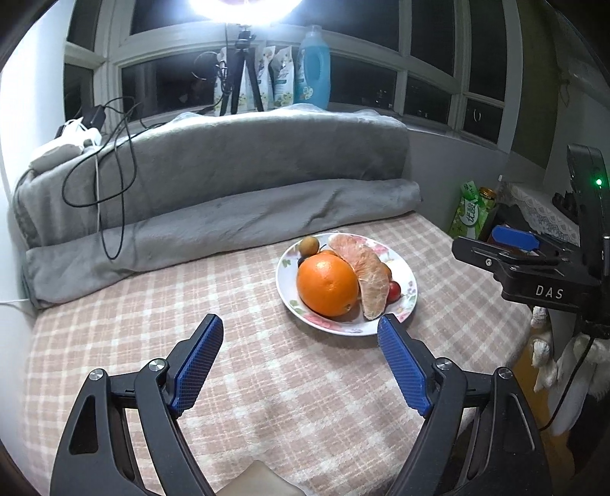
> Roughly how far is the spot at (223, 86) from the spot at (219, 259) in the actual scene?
roughly 35.1cm
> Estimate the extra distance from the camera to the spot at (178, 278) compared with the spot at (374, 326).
roughly 7.8cm
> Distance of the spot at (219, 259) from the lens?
roughly 34.7cm
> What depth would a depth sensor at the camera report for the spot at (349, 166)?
roughly 42.8cm
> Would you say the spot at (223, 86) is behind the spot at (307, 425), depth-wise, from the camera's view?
yes
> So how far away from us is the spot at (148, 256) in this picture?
roughly 30.3cm
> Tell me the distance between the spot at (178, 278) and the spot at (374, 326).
roughly 27.1cm
